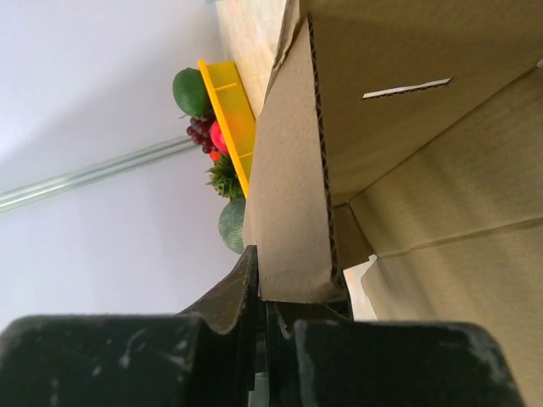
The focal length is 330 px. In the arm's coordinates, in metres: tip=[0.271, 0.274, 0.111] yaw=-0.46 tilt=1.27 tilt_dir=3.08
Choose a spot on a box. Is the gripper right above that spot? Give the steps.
Box: at (419, 174)
Where the gripper would land: (453, 187)
Gap right in the picture ~ -0.017 m
Gap up in the picture ~ -0.020 m, after correcting for the viewing angle (in raw pixels, the point is above the landing spot)
Picture right, in the arm's axes = (cos(yaw), sin(yaw)) = (cos(-0.46), sin(-0.46)) = (0.896, -0.444)
Picture up, in the arm's axes = (-sin(yaw), cos(yaw)) = (0.444, 0.896)
Move = gap right * picture right + gap up * picture up = -0.017 * (0.896, -0.444) + (-0.020) * (0.444, 0.896) = (-0.024, -0.010) m
New position = tip + move = (0.271, 0.274) + (-0.024, -0.010) = (0.247, 0.264) m
Distance to move = sqrt((-0.024)**2 + (-0.010)**2) = 0.026 m
Lined up (within 0.02 m)? 0.026 >= 0.02, so no
